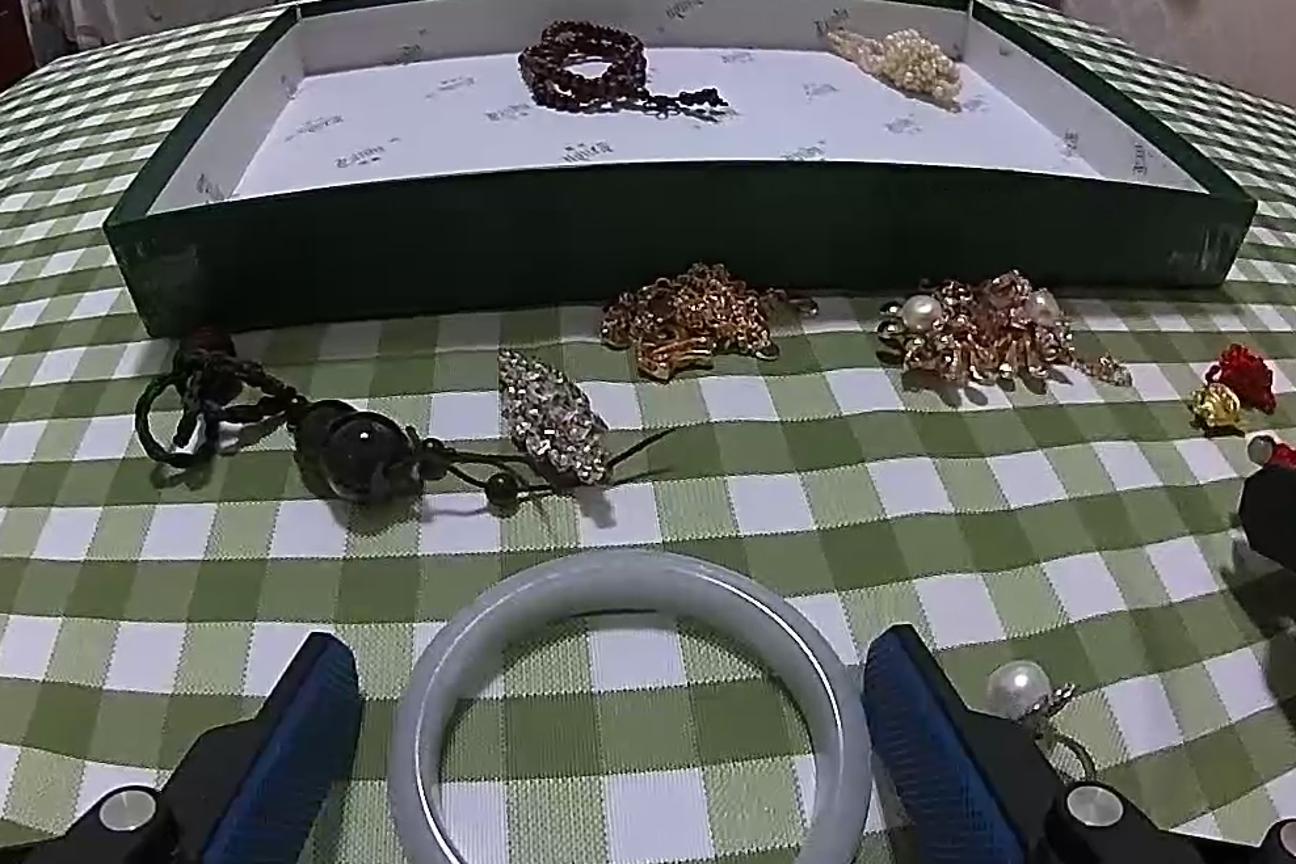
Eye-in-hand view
Please identify which of the green tray and the crystal brooch at pixel 558,420 is nearest the camera.
Answer:
The crystal brooch.
What's the actual width across the crystal brooch at pixel 558,420?
Answer:
About 0.7 inches across.
How far from the camera would you say the gold brooch at pixel 695,321 is?
Answer:
About 7.1 inches from the camera.
